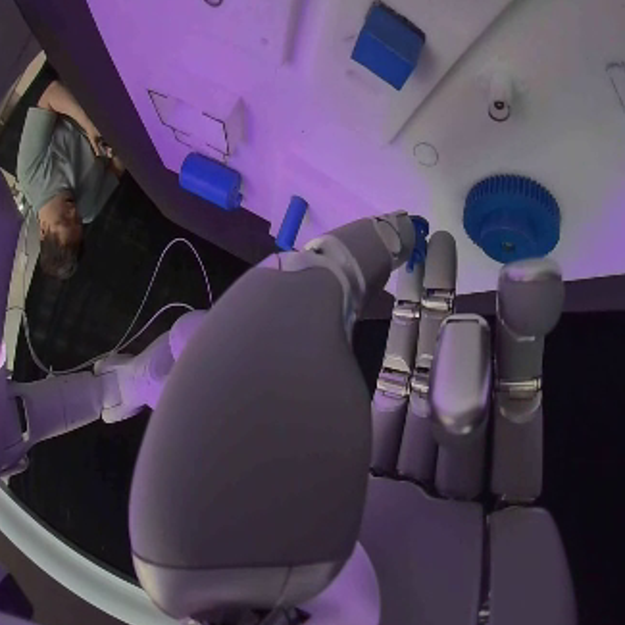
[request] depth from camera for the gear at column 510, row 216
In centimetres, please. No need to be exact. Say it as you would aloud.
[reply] eleven centimetres
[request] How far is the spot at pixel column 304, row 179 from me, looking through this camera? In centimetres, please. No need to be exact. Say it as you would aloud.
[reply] twenty centimetres
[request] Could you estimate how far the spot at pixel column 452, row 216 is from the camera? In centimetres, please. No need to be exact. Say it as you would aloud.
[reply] sixteen centimetres
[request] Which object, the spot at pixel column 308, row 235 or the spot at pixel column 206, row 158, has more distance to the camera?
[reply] the spot at pixel column 308, row 235
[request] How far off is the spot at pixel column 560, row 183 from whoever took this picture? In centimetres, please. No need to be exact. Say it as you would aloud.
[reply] eight centimetres
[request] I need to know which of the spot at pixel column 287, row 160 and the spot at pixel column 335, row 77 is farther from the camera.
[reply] the spot at pixel column 287, row 160
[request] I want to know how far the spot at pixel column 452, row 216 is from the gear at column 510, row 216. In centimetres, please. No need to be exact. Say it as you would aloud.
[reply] five centimetres
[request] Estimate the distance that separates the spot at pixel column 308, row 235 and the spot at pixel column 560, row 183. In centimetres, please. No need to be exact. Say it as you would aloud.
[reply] twenty-three centimetres
